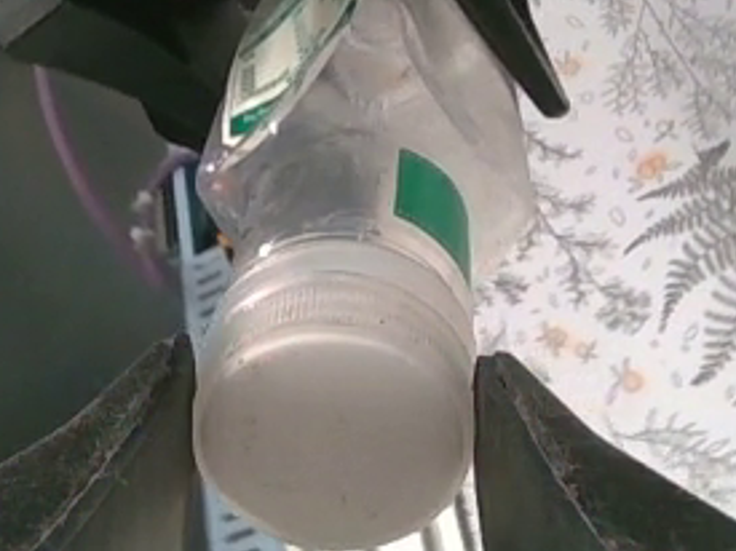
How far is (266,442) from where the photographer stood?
0.146m

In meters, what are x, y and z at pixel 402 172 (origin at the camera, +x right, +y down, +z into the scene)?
(0.006, -0.018, 0.185)

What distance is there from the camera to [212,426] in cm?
14.5

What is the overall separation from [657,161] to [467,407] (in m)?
0.389

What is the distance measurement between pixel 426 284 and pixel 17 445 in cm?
52.7

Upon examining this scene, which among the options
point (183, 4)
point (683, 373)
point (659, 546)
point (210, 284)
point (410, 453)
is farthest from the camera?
point (210, 284)

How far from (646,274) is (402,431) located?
364mm

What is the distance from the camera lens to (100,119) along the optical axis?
716 mm

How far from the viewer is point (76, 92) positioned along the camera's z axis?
0.743 m

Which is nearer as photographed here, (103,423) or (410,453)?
(103,423)

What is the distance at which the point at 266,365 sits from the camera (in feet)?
0.459

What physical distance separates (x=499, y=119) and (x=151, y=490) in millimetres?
141

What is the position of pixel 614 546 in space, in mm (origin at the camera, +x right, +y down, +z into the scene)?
(19, 20, 80)

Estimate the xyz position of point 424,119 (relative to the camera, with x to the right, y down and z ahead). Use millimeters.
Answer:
(11, -31, 206)

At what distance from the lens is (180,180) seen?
0.655 m

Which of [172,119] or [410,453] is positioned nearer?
[410,453]

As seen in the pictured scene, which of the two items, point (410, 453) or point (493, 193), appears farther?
point (493, 193)

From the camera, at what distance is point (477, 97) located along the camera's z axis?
0.228m

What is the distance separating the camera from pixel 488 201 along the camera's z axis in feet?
0.712

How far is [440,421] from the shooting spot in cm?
14.3

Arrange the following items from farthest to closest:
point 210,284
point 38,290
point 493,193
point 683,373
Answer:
point 38,290
point 210,284
point 683,373
point 493,193
